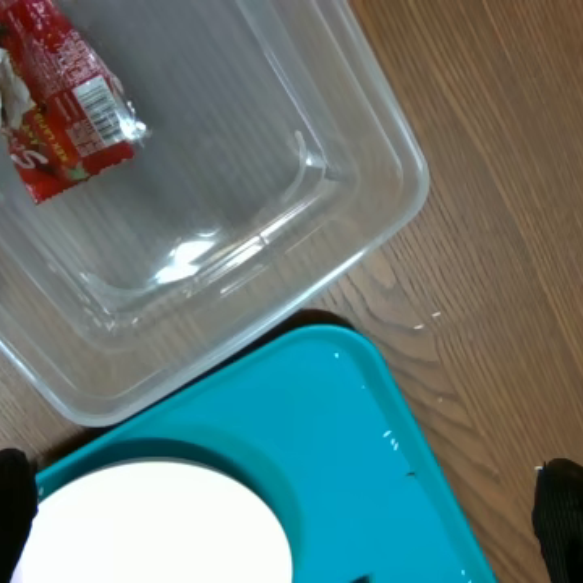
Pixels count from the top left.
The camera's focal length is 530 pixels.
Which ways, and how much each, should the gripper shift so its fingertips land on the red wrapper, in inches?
Left: 4.1 in, up: 1.1 in, forward: 7.8 in
